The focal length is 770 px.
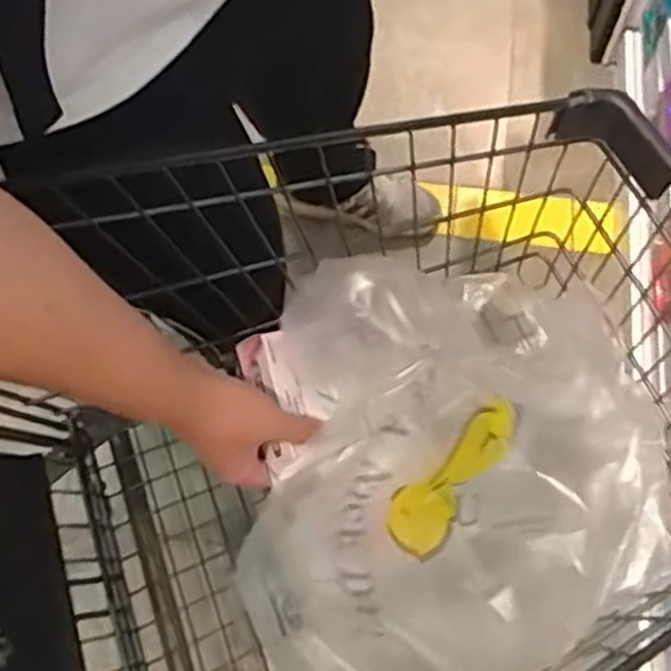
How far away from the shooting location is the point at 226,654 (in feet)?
2.323

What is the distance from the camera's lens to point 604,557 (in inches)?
21.05

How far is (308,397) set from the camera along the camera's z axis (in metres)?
0.634

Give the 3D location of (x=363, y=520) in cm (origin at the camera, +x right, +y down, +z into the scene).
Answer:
(1.9, 11.7, 51.5)

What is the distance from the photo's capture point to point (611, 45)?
4.280 feet

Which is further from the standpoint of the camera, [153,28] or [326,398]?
[326,398]

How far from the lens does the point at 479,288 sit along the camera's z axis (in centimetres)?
70.1

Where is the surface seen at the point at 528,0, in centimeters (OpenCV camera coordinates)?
(38.1, -66.1, 144.8)

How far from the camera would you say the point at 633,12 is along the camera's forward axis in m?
1.216

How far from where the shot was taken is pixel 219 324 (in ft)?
2.258

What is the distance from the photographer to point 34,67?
42.9cm

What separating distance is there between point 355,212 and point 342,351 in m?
0.648

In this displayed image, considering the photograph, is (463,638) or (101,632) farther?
(101,632)

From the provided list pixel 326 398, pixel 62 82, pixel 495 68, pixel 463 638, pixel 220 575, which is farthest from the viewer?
pixel 495 68

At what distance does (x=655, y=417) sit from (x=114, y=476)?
516 millimetres

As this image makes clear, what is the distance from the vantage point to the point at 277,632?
55.0 cm

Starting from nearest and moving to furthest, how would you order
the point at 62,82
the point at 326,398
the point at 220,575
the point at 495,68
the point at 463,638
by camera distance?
the point at 62,82 → the point at 463,638 → the point at 326,398 → the point at 220,575 → the point at 495,68

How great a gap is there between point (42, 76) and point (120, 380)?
0.183 meters

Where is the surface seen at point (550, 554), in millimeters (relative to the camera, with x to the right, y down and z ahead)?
(139, 140, 511)

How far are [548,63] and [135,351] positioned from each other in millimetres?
1171

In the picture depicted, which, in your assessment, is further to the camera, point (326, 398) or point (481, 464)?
point (326, 398)

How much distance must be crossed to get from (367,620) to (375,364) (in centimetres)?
17.9

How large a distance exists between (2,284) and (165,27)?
21.0 cm
